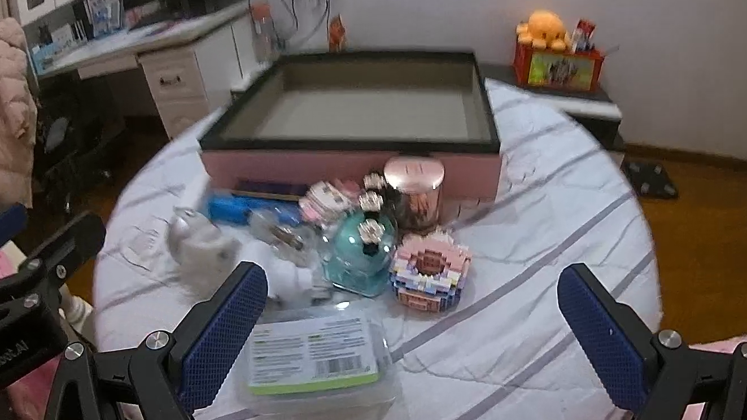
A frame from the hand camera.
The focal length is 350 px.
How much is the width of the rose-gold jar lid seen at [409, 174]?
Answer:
Best guess: 4.4 centimetres.
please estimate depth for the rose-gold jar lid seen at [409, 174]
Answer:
Roughly 25.9 centimetres from the viewpoint.
